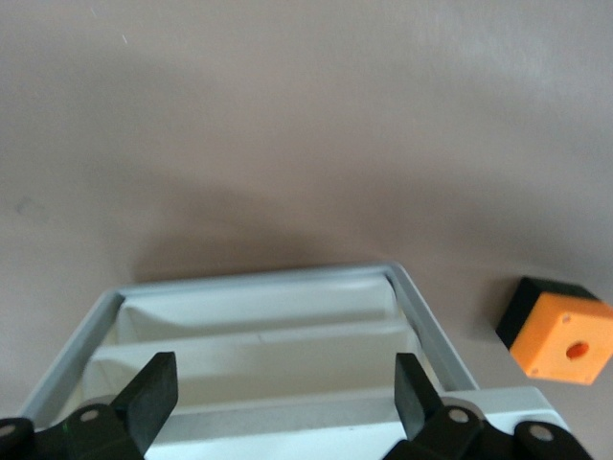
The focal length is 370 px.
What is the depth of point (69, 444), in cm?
9.4
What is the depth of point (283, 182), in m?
0.329
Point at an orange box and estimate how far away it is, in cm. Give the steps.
Position in the image: (554, 328)
Endpoints: (549, 378), (562, 282)
Size in the image = √((562 - 549)² + (378 - 282)²) = 97 px
Actual size ≈ 9.6 cm
Depth = focal length · actual size / size in the image = 370 · 9.6 / 97 = 36.6 cm
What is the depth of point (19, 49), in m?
0.277
